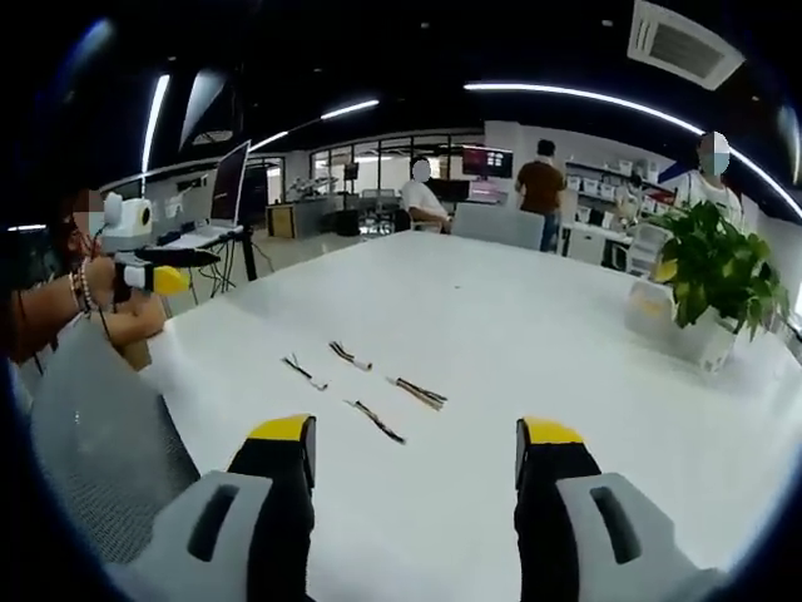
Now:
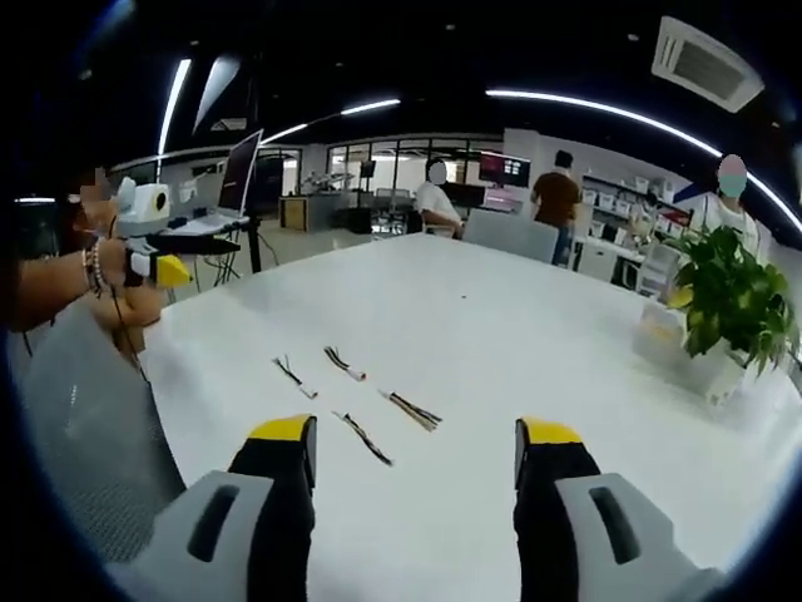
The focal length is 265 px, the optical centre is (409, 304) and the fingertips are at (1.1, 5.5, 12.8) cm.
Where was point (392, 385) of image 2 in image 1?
[398, 372]
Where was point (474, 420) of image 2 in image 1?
[477, 399]
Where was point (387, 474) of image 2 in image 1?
[397, 456]
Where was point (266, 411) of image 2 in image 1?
[271, 409]
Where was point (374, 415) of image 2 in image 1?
[383, 400]
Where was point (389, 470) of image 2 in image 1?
[400, 451]
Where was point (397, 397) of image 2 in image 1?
[403, 381]
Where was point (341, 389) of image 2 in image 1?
[349, 379]
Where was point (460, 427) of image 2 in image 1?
[465, 405]
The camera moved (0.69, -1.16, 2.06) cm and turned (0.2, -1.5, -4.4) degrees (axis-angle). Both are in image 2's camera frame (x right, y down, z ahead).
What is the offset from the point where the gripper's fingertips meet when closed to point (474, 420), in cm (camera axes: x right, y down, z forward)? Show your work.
Match in image 1: (477, 399)
Lens distortion: too large to triangulate
Estimated depth: about 27.4 cm
Right of the camera: about 7.3 cm
Down from the camera: about 13.2 cm
Offset = (right, down, depth) - fingertips = (7.3, 13.2, 27.4) - (1.1, 5.5, 12.8) = (6.2, 7.7, 14.6) cm
If I closed now, would that point be between the fingertips? no
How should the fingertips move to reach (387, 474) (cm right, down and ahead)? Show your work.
Match in image 1: (397, 456)
Lens distortion: too large to triangulate
Estimated depth: about 20.6 cm
Right of the camera: about -2.0 cm
Down from the camera: about 15.6 cm
Offset = (right, down, depth) - fingertips = (-2.0, 15.6, 20.6) - (1.1, 5.5, 12.8) = (-3.1, 10.1, 7.8) cm
If I closed now, would that point be between the fingertips? no
